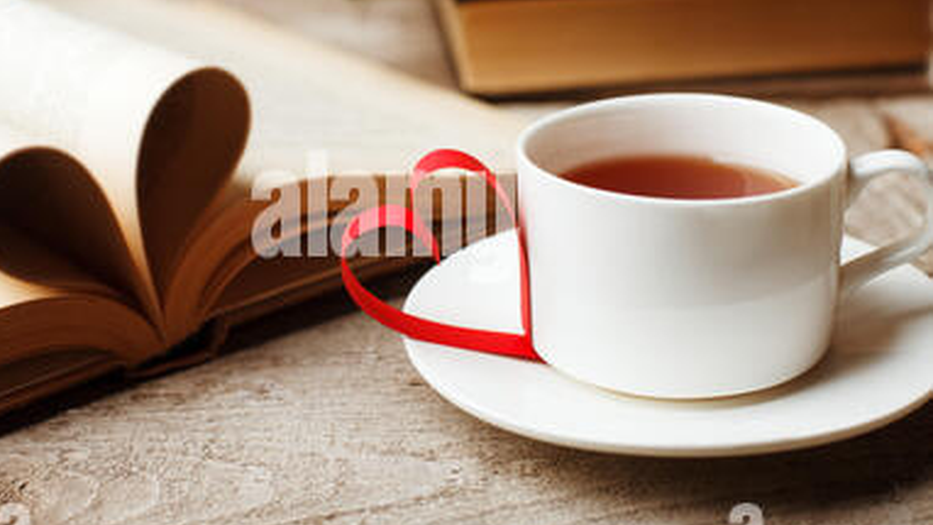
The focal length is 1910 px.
1. What's the camera's distance to the red ribbon heart? Tell me briefly.
Roughly 499 mm from the viewpoint.
2. Looking at this photo, what's the depth of the spot at pixel [125, 128]? Tell me briefly.
About 486 mm from the camera.
3. What is the distance between the camera and the spot at pixel [42, 81]? Tell me briefly.
Roughly 518 mm.
4. is the spot at pixel [667, 252] further away than 600 mm from cam
True or false?
False
